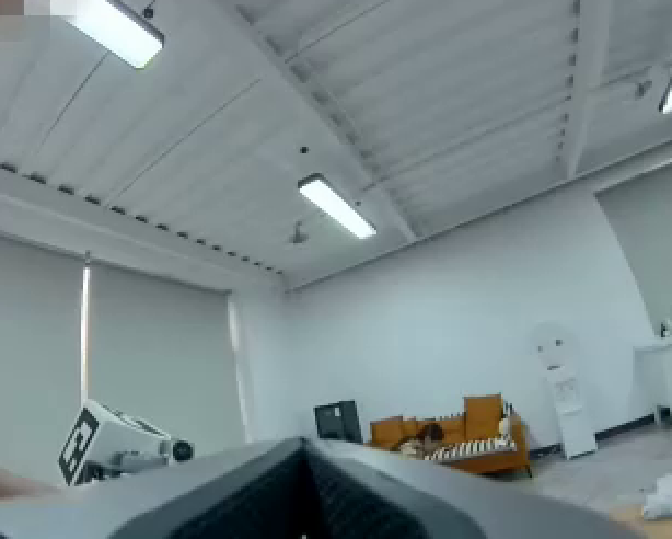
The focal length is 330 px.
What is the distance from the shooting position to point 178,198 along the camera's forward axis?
8.547 feet

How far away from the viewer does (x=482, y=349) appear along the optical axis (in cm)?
350.1

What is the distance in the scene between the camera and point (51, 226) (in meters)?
2.098

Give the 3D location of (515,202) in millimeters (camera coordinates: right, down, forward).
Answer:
(2058, -772, 3538)

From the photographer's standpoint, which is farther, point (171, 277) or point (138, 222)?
point (171, 277)

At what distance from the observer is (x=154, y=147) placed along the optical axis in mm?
2042

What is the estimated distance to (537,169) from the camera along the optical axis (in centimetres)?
340.2

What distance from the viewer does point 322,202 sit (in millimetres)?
2495

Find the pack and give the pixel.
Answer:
(670, 500)

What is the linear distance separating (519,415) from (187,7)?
4.328m

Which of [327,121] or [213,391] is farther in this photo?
[213,391]

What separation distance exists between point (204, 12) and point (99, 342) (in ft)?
8.238

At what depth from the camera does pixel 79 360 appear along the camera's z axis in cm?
211.1

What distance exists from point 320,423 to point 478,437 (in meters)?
1.795

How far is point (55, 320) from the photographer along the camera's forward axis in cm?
202.9

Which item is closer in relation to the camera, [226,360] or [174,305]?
[174,305]

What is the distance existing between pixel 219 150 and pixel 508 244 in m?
3.234

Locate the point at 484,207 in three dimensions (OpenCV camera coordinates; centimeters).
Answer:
(174.0, -73.3, 368.6)
